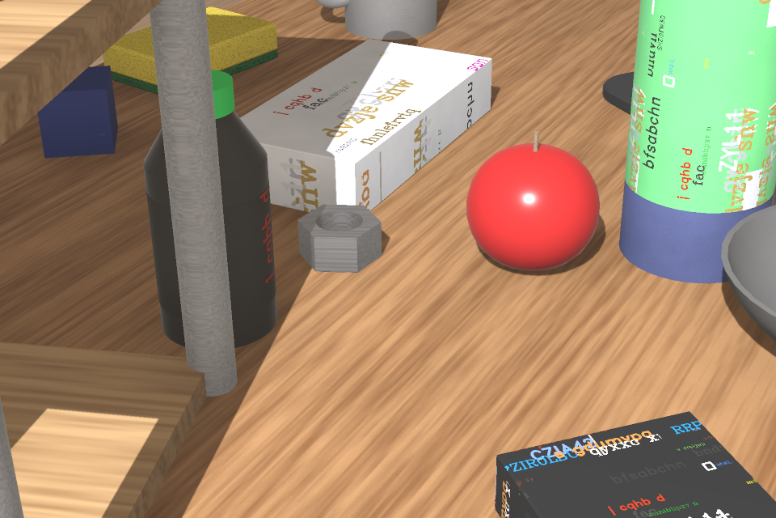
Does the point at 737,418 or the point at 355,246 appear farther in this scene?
the point at 355,246

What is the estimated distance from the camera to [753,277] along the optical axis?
23.25 inches

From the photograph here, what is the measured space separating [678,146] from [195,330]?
249mm

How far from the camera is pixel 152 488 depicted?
47.7cm

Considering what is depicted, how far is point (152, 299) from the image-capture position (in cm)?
61.7

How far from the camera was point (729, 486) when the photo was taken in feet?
1.45

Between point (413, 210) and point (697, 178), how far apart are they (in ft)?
0.56

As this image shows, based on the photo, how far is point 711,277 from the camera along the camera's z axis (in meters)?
0.62

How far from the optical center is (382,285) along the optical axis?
0.63m

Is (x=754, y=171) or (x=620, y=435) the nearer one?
(x=620, y=435)

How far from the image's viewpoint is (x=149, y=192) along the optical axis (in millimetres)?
549

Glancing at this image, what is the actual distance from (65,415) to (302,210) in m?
0.23

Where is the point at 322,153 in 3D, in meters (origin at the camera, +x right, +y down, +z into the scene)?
(-0.037, -0.059, 0.681)

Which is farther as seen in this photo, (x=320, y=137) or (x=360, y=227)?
(x=320, y=137)

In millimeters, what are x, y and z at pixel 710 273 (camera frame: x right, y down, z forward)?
(164, 8, 621)

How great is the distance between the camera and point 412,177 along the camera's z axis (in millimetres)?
741

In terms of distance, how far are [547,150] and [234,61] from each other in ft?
1.16
